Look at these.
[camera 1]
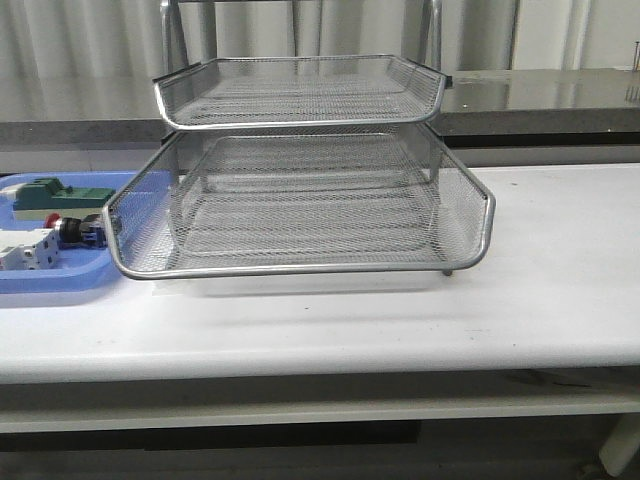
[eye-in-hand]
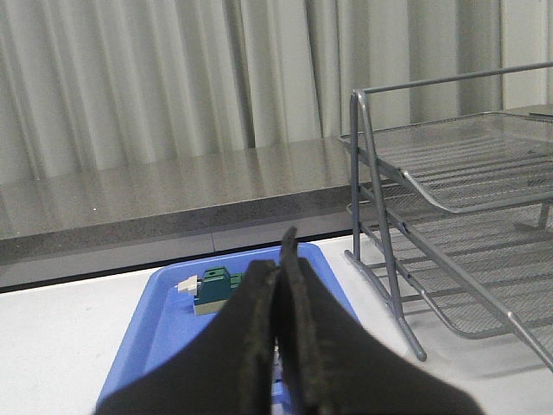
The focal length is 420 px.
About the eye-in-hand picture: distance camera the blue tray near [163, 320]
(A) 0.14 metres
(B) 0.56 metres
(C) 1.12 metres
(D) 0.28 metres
B
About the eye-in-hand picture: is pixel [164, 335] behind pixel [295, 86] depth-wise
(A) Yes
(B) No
B
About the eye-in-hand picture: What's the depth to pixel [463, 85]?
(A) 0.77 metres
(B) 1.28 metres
B
